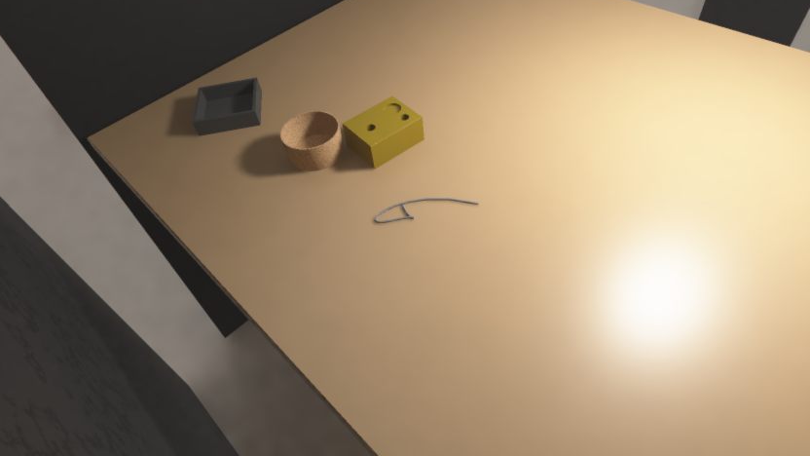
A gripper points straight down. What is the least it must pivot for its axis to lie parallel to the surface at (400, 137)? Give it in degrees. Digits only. 0
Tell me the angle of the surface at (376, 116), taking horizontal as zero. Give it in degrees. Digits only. 0
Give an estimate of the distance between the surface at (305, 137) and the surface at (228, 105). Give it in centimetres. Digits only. 20
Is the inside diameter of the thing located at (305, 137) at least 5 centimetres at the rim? yes
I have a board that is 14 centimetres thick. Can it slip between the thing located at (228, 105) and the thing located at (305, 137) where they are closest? no
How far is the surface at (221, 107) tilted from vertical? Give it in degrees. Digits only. 90
